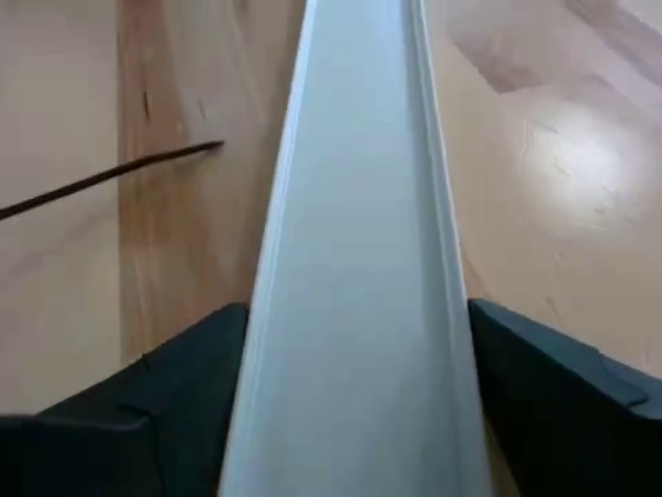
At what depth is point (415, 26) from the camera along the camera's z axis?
0.572 feet

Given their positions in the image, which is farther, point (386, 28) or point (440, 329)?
point (386, 28)

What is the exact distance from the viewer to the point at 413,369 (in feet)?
0.331

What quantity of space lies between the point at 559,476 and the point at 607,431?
1.6 centimetres

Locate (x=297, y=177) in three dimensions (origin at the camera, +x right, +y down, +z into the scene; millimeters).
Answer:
(-10, -21, 133)

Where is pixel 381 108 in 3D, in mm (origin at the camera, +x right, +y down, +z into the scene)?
(17, -47, 150)

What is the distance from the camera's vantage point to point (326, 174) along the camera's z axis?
134 millimetres

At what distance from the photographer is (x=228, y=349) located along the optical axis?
3.42 inches

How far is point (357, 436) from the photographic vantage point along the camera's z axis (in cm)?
9.3

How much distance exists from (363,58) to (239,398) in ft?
0.418

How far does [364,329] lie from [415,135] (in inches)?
2.70

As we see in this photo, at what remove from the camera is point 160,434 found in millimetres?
60

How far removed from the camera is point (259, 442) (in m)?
0.092

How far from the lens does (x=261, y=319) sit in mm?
106

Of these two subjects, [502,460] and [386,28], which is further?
[386,28]

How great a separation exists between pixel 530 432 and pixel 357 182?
0.259ft

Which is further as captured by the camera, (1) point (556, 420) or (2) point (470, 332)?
(2) point (470, 332)

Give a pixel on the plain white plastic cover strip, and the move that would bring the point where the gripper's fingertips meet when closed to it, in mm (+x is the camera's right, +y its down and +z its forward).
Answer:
(359,249), offset (-3, -19, 10)
